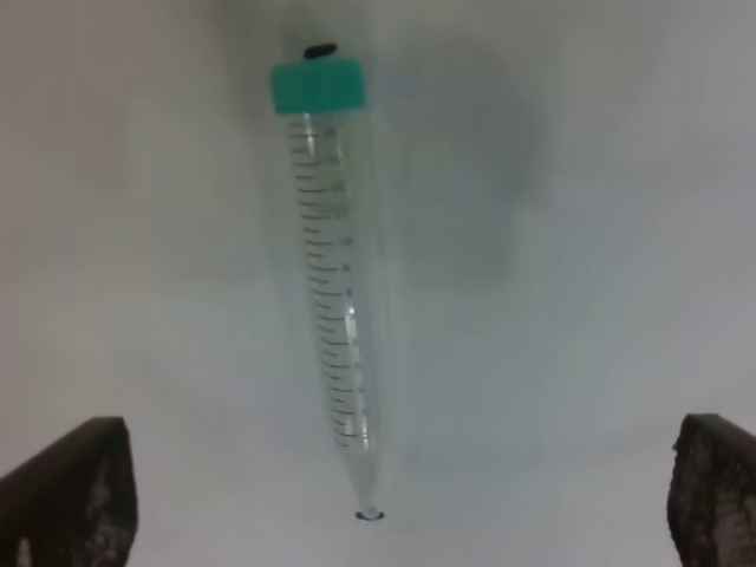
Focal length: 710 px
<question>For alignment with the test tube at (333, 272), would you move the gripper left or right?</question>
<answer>left</answer>
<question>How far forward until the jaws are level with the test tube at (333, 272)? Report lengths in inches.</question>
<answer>3.3</answer>
